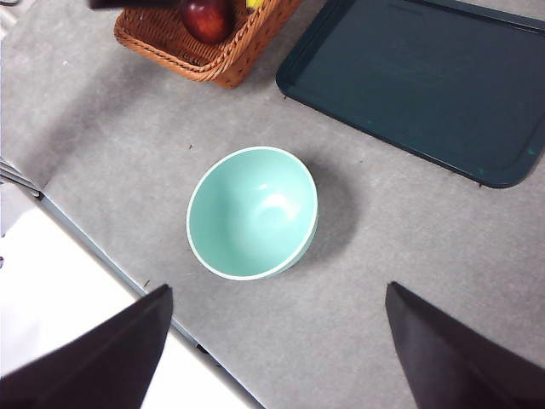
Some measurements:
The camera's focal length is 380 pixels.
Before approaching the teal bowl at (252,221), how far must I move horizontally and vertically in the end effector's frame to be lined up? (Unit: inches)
left by 1.1 inches, then down by 3.2 inches
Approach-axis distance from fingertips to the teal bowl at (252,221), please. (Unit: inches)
roughly 9.4 inches
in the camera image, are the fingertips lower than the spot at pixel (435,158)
yes
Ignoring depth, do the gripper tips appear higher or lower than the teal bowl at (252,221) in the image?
lower
